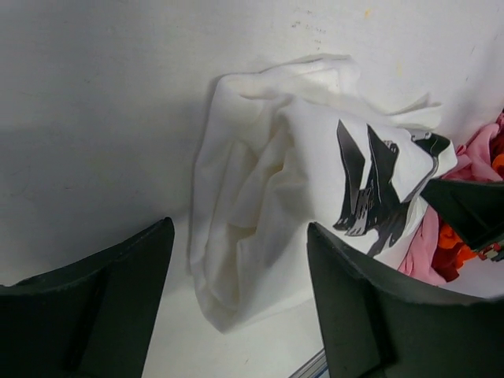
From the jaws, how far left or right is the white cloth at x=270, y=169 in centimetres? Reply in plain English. Roughly 1.5 centimeters right for the white cloth at x=270, y=169.
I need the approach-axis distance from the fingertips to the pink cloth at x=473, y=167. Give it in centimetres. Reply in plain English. The pink cloth at x=473, y=167: 22.6 centimeters.
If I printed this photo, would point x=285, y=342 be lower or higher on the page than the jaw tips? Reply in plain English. Point x=285, y=342 is lower in the photo.
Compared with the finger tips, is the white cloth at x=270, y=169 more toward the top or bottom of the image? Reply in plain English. The white cloth at x=270, y=169 is closer to the top edge than the finger tips.
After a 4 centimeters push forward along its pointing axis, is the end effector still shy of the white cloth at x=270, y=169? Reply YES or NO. NO.
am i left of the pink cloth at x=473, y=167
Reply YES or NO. YES.
